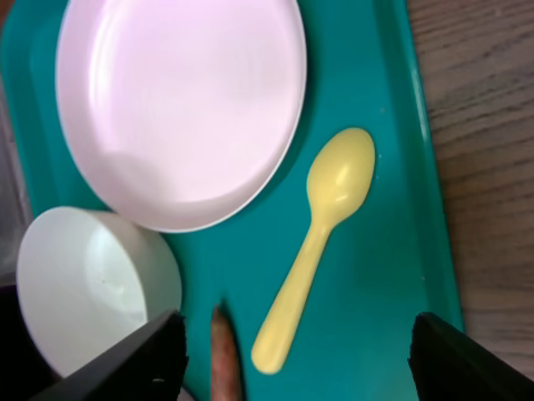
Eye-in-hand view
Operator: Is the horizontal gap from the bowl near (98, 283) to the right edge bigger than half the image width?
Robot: yes
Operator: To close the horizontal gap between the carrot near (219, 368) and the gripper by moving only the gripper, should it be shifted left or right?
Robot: left
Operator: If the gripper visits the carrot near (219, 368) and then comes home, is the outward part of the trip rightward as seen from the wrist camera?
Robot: no
